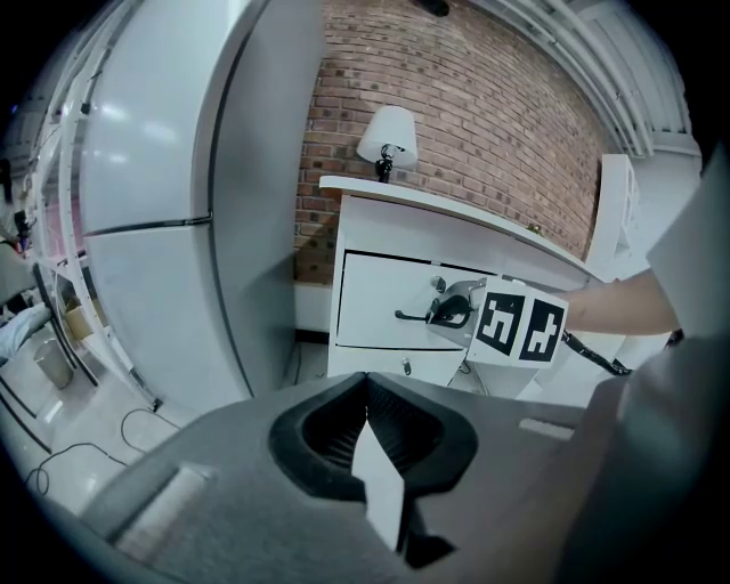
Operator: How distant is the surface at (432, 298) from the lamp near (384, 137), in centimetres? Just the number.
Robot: 51.2
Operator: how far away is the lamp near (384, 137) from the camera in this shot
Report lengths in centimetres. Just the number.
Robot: 43.0
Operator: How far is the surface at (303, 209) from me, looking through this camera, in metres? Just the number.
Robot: 0.707
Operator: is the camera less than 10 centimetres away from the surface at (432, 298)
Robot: nope
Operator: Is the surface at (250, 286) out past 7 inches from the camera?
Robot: yep
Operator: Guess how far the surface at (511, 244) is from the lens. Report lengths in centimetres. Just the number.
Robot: 26.8
